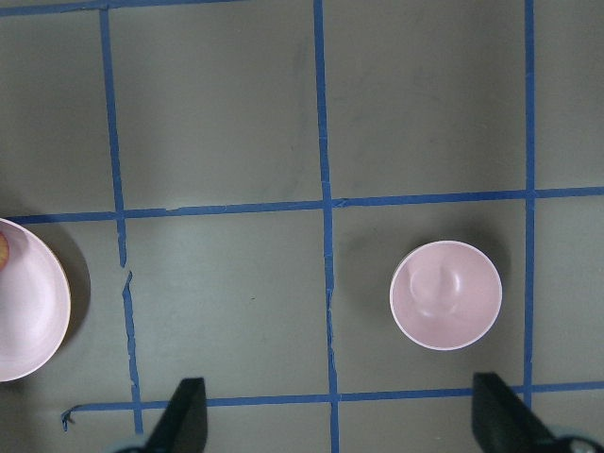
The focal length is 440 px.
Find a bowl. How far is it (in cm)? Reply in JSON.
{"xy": [445, 288], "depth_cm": 52.5}
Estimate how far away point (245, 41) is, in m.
0.492
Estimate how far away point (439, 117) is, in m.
0.502
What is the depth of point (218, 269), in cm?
52.6
